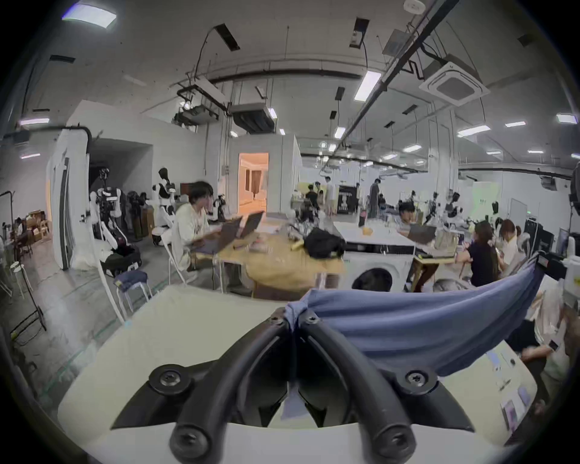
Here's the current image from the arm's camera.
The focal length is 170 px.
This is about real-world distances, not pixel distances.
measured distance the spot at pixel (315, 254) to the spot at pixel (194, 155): 543.6 cm
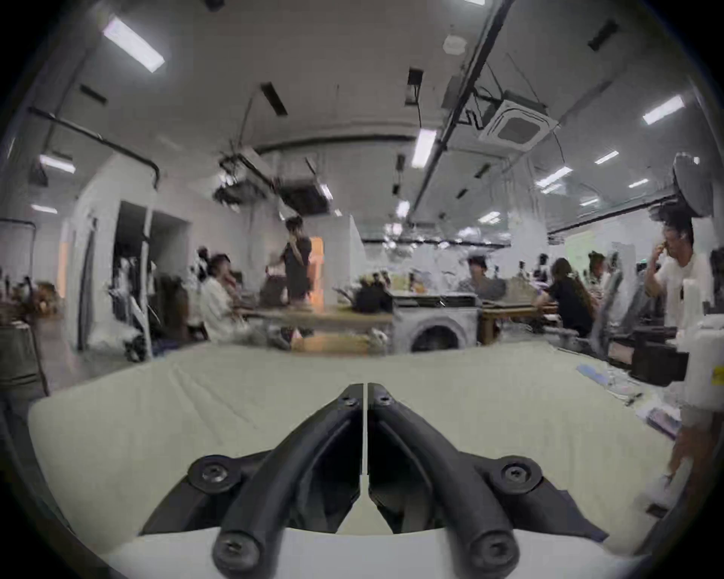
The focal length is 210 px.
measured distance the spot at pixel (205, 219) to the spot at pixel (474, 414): 571.5 cm
